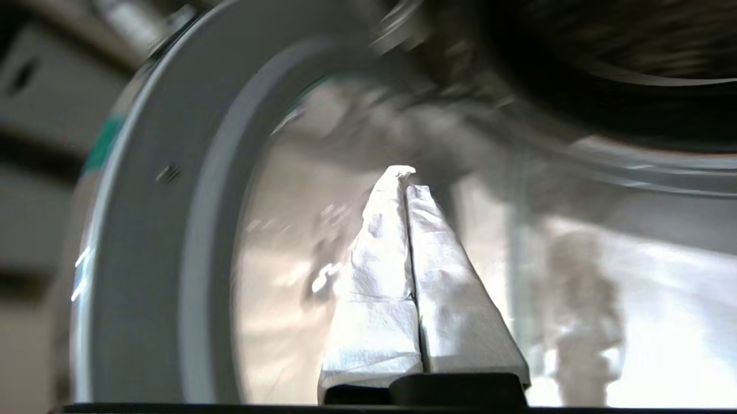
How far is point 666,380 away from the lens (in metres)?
0.67

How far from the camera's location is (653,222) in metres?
0.67

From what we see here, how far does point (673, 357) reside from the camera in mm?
673

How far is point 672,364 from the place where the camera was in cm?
67.2

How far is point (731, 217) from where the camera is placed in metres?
0.56
